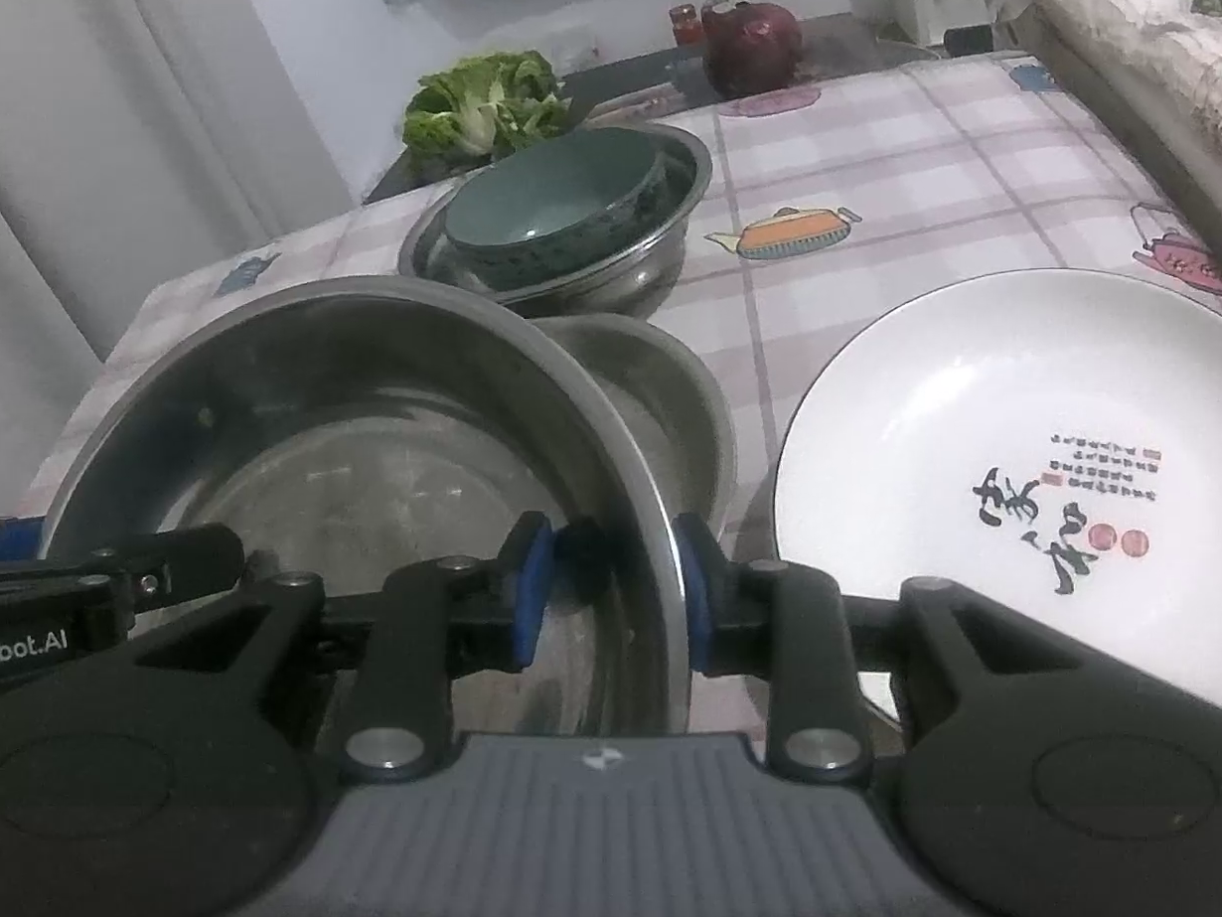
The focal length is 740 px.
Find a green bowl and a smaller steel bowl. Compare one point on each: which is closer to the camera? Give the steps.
Green bowl: at (540, 191), depth ≈ 38.2 cm
Smaller steel bowl: at (618, 280), depth ≈ 32.6 cm
Depths: 32.6 < 38.2
Closer to the camera: smaller steel bowl
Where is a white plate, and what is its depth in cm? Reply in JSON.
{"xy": [1191, 487], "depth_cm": 18.4}
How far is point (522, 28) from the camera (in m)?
2.004
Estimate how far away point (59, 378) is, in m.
1.156
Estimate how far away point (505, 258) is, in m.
0.326
